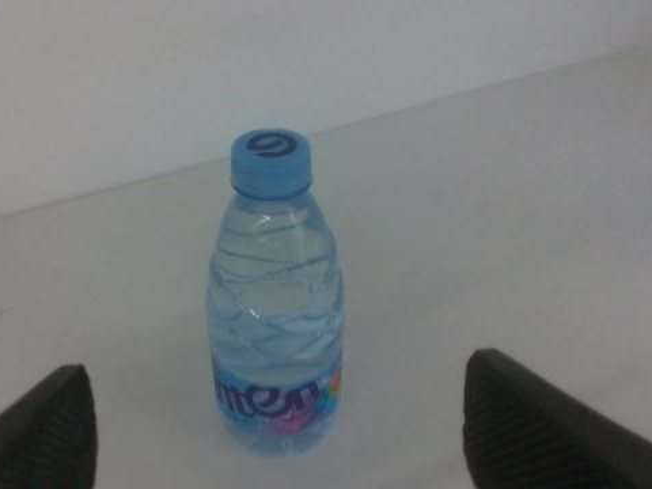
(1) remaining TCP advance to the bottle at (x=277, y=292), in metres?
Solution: 0.122 metres forward.
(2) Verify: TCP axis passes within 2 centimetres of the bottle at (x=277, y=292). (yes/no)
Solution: No
